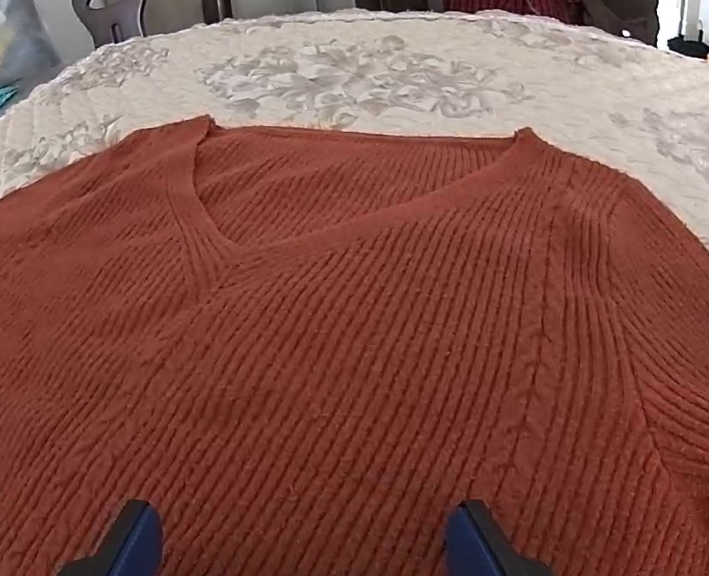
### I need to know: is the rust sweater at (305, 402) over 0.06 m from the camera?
Yep.

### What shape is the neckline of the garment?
A V shape

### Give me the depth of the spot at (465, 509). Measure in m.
About 0.104 m.

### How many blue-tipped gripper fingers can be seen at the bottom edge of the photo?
Two gripper fingers can be seen.

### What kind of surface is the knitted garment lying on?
It is lying on a cream quilted cover with a grey floral pattern.

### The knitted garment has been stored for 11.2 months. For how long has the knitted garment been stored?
11.2 months

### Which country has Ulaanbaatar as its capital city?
Ulaanbaatar is the capital of Mongolia.

